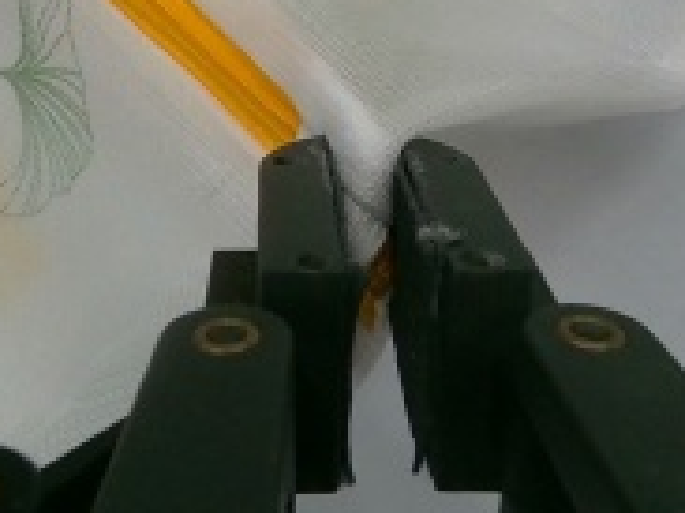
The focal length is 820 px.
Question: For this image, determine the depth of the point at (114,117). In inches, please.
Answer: 6.7 inches

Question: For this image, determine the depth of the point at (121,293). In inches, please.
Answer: 6.8 inches

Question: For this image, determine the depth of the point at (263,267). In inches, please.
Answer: 3.1 inches

